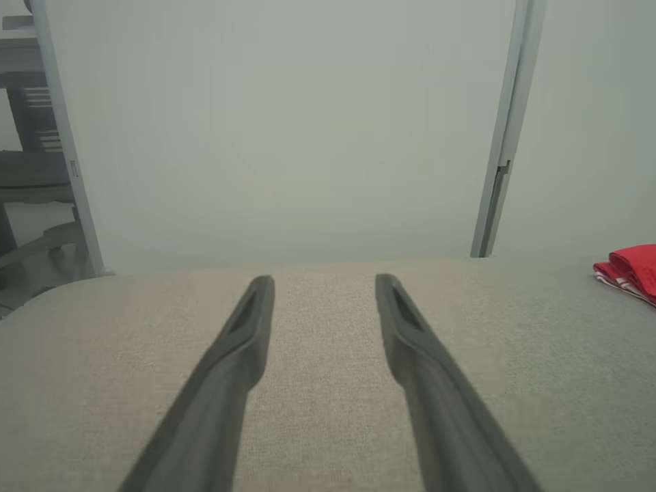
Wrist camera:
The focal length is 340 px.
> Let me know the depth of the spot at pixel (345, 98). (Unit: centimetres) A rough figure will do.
Around 72 centimetres.
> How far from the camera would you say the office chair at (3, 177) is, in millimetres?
Estimated at 904 millimetres.
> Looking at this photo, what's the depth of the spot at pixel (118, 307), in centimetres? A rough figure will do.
About 44 centimetres.
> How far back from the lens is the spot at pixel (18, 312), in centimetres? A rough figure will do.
Looks like 43 centimetres.
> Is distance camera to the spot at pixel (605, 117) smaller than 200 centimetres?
yes
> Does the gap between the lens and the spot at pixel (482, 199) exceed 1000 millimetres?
no
